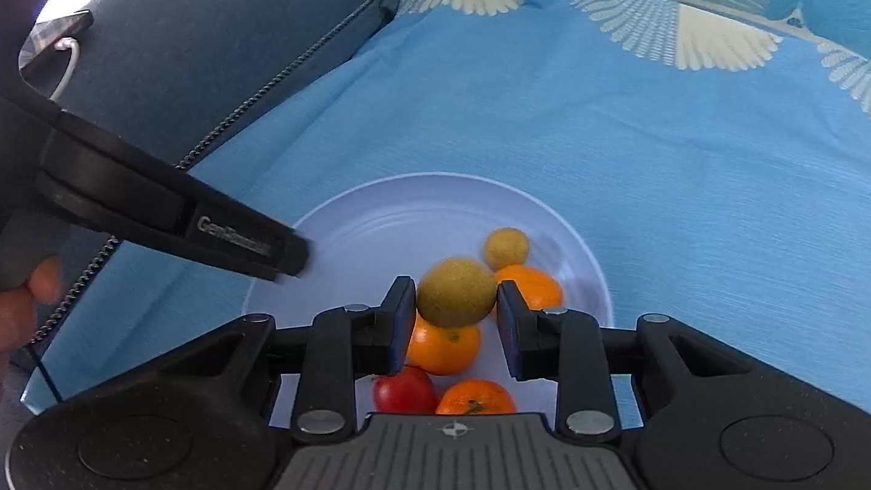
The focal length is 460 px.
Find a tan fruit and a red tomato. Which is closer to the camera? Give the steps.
Tan fruit: at (456, 292), depth ≈ 12.9 cm
Red tomato: at (408, 391), depth ≈ 18.7 cm
Compare the depths: 12.9 < 18.7
Closer: tan fruit
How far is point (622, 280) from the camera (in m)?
0.249
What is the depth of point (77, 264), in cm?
22.3
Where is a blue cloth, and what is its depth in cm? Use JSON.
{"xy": [748, 206], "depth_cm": 27.1}
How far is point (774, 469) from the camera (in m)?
0.039
